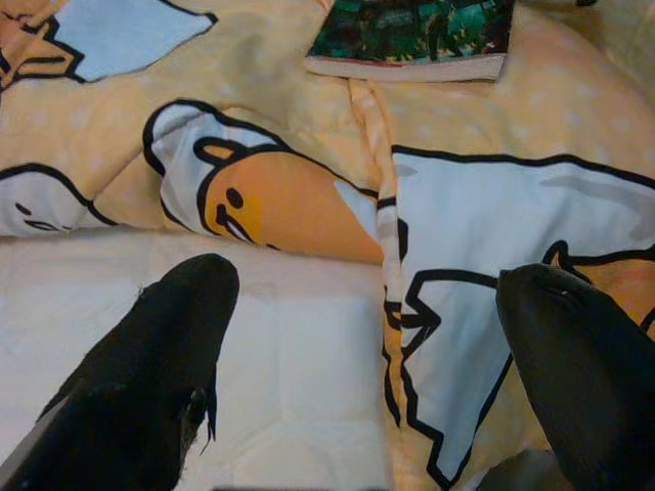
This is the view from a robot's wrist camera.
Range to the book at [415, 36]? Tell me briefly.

Relative to the camera, the book at [415, 36] sits at a depth of 29.9 centimeters.

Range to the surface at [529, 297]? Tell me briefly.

Relative to the camera, the surface at [529, 297] sits at a depth of 8.8 centimeters.

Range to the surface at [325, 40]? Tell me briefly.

Relative to the camera, the surface at [325, 40] sits at a depth of 31.5 centimeters.

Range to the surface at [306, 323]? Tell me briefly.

Relative to the camera, the surface at [306, 323] sits at a depth of 26.0 centimeters.

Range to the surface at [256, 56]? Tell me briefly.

Relative to the camera, the surface at [256, 56] sits at a depth of 29.9 centimeters.

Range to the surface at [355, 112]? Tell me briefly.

Relative to the camera, the surface at [355, 112] sits at a depth of 29.0 centimeters.

